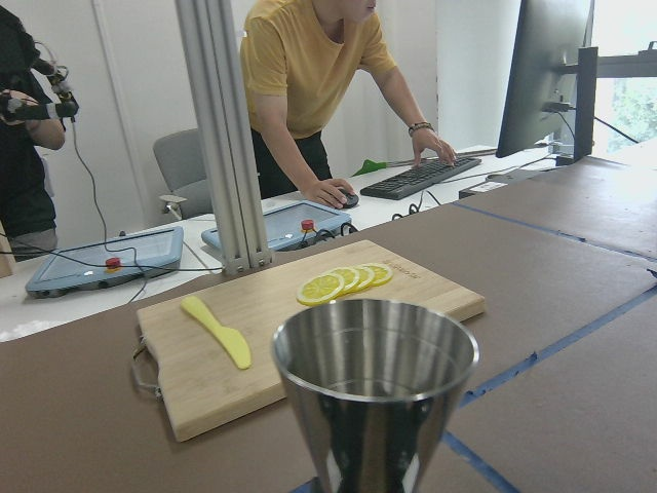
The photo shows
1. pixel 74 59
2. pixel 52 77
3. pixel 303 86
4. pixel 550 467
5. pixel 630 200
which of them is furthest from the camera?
pixel 74 59

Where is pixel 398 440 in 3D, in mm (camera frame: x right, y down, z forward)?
(27, 75, 188)

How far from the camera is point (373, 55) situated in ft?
5.34

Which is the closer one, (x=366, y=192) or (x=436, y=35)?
(x=366, y=192)

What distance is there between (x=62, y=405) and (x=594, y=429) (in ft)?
1.50

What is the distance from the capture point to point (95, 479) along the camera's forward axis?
359mm

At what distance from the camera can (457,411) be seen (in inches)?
15.05

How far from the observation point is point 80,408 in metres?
0.44

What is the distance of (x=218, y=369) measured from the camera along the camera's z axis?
1.451 feet

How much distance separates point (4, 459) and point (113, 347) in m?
0.16

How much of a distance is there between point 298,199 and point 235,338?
92.1 cm

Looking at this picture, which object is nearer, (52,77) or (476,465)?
(476,465)

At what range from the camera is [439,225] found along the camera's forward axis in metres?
0.78

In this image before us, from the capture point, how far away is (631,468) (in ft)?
1.03

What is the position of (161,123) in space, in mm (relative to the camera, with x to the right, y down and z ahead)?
(-832, -623, 2372)

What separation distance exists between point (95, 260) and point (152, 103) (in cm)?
154.5

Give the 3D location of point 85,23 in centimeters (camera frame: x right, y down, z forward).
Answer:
(-107.5, -99.9, 209.9)

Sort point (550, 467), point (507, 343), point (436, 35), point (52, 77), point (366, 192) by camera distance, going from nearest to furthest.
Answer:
point (550, 467), point (507, 343), point (52, 77), point (366, 192), point (436, 35)

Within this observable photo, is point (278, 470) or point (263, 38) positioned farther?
point (263, 38)

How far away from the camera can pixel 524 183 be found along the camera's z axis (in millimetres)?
940

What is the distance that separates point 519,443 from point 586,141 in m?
1.00

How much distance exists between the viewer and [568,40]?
1.10m

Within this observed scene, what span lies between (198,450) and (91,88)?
223.6 cm
